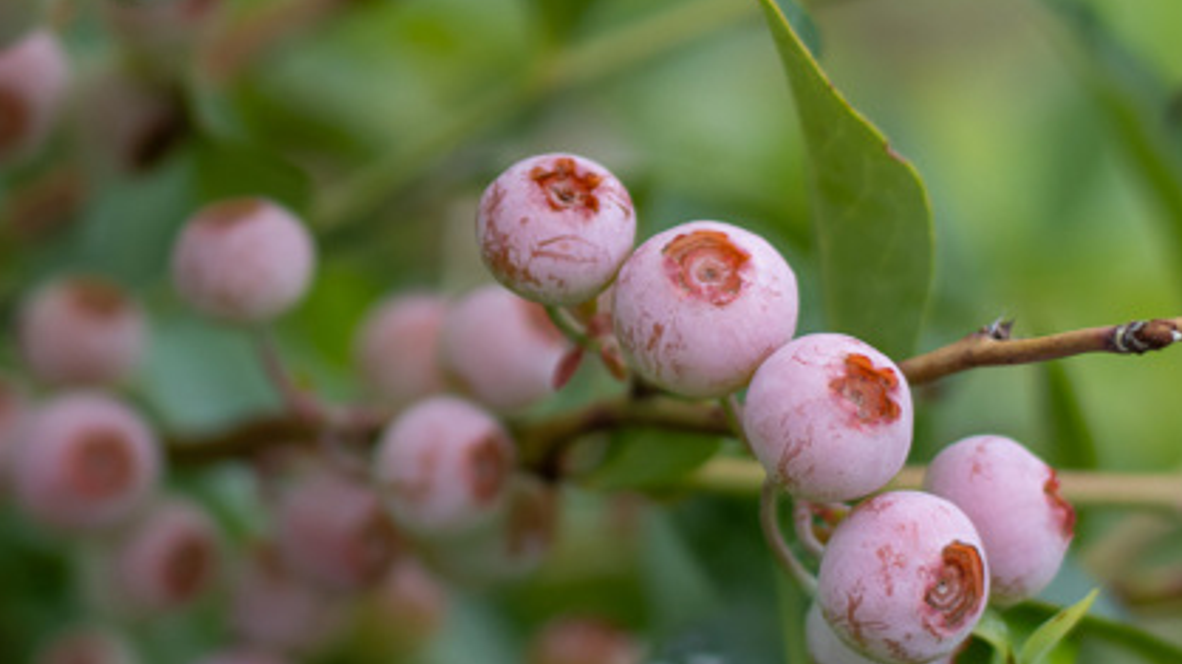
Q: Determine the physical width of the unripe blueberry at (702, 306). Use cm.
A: 1.2 cm
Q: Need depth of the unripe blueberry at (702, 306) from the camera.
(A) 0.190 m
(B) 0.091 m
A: (A) 0.190 m
